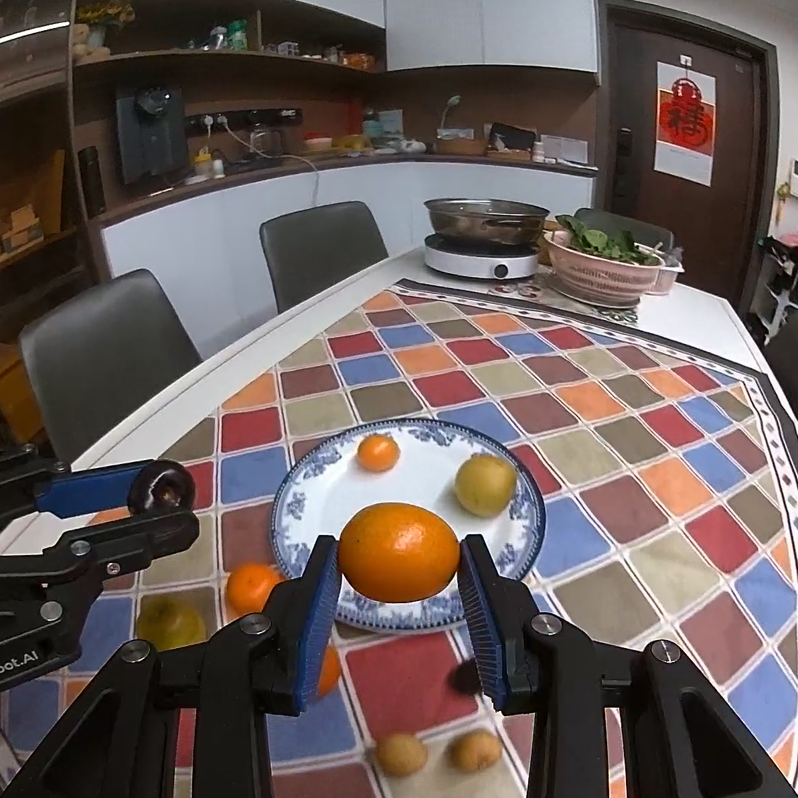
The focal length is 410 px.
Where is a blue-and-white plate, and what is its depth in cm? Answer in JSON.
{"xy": [327, 487], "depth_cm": 35.0}
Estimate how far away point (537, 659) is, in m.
0.069
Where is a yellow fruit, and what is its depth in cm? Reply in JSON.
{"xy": [402, 755], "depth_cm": 16.9}
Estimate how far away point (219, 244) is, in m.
1.004
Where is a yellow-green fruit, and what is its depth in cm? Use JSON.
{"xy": [484, 477], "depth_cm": 30.1}
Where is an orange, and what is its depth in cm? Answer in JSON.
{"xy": [398, 553], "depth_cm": 10.8}
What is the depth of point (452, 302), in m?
0.682
